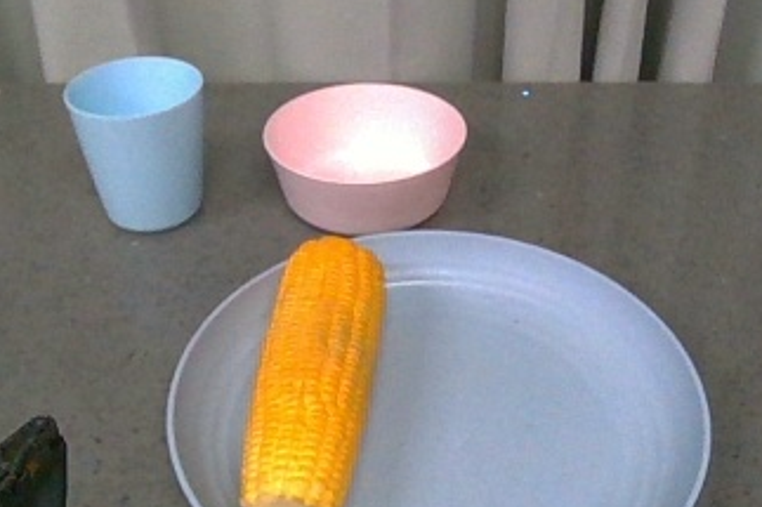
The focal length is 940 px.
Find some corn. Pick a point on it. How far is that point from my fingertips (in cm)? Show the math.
Where the fingertips would meet: at (447, 439), depth: about 10.0 cm
Corn: at (317, 364), depth: about 38.6 cm
Forward = object depth - fingertip depth = 38.6 - 10.0 = 28.6 cm
Right of the fingertips: about -3.1 cm
Down from the fingertips: about 3.3 cm
Straight-line distance = sqrt(forward^2 + right^2 + down^2) = sqrt(28.6^2 + (-3.1)^2 + 3.3^2) = 29.0 cm
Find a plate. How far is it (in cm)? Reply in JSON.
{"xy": [531, 465], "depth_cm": 39.3}
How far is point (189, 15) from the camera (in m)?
0.718
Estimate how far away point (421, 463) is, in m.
0.395
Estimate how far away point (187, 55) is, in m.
0.738
